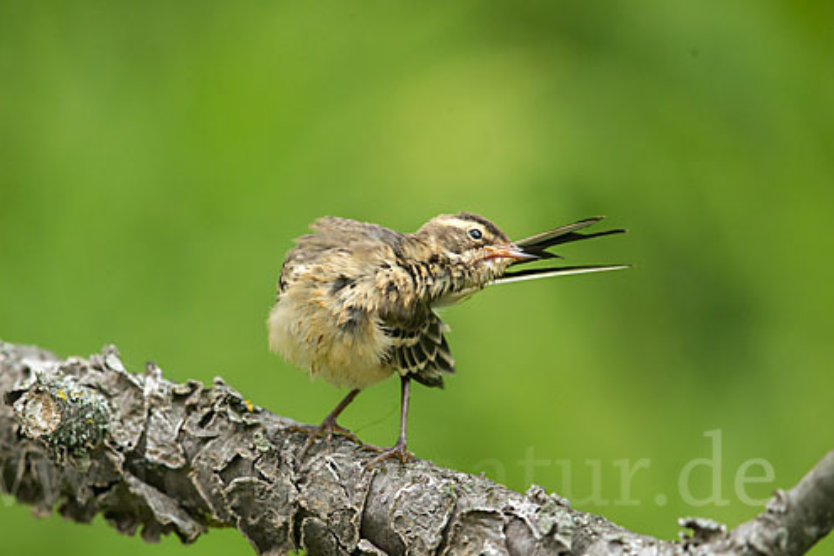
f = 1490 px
Q1. In terms of distance to the camera, which is greater: the spot at pixel <513, 469> or the spot at pixel <406, 346>?
A1. The spot at pixel <513, 469> is the more distant one.

Q2. does the bird at <396, 300> exceed 0.3 meters in distance from the camera
A2. yep

Q3. So how far away from us is the spot at pixel <531, 469> in this picture (meters)?
A3. It's roughly 0.470 meters from the lens.

Q4. Please tell me the depth of the spot at pixel <297, 287> as seen from the camera. In meters, please.
A4. 0.404 meters.

Q5. How much distance lies between the spot at pixel <513, 469> and the bird at <396, 300>, point to point (meters)?
A5. 0.099 meters or so.

